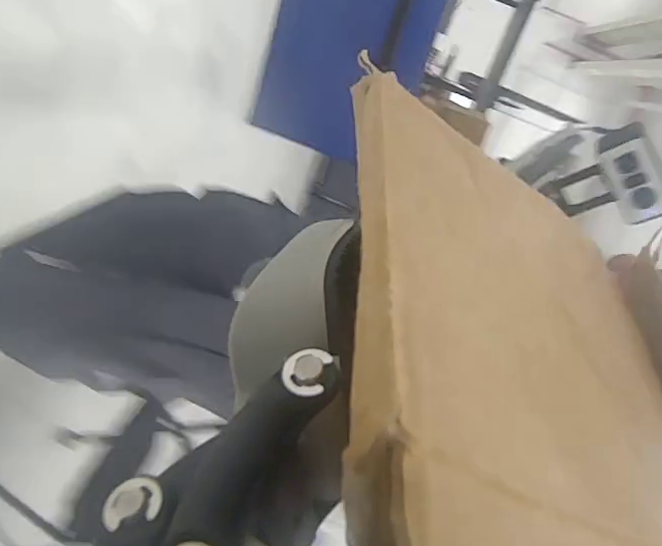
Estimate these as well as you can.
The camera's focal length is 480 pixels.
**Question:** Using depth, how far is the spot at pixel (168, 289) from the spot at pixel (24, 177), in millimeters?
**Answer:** 593 millimeters or so.

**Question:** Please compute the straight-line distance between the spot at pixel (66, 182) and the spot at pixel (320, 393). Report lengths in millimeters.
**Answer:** It comes to 309 millimeters.

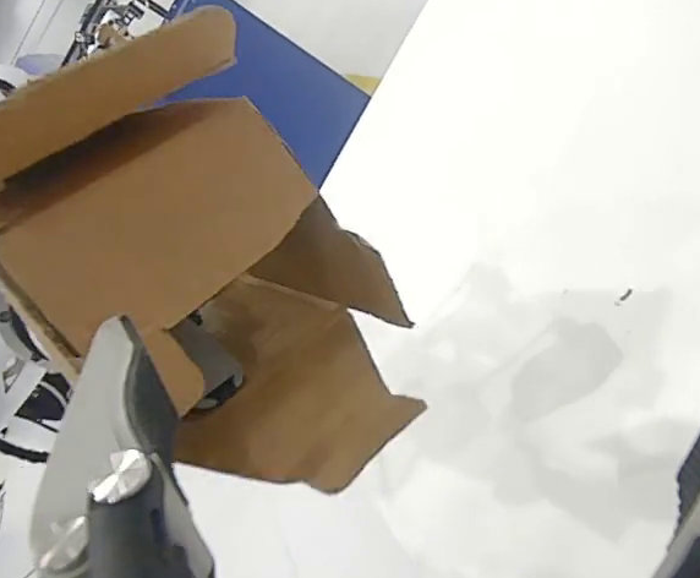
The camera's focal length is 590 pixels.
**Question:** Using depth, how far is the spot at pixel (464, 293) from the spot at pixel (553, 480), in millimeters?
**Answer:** 157 millimeters or so.

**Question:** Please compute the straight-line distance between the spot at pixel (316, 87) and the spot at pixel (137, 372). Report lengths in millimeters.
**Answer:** It comes to 1433 millimeters.

